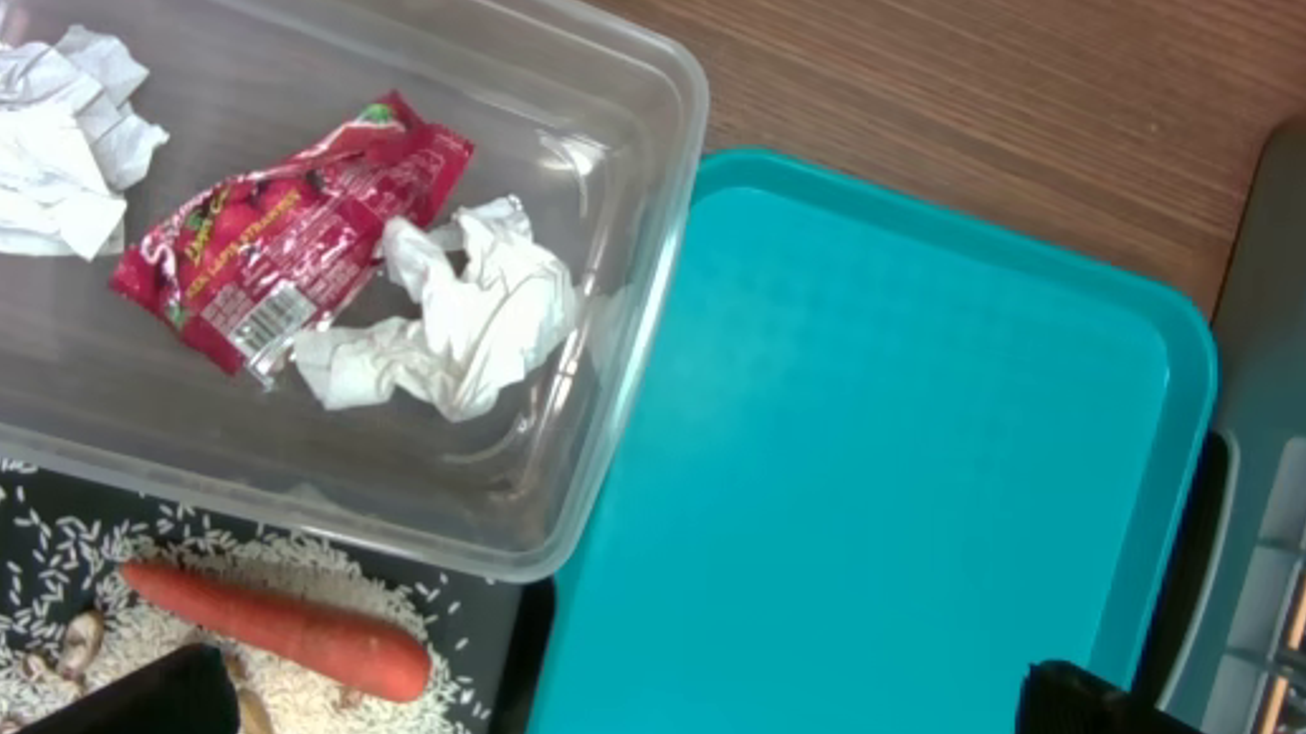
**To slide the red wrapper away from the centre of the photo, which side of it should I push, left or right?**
right

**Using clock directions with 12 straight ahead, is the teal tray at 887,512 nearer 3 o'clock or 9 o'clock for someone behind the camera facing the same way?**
3 o'clock

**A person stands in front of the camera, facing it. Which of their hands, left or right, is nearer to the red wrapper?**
right

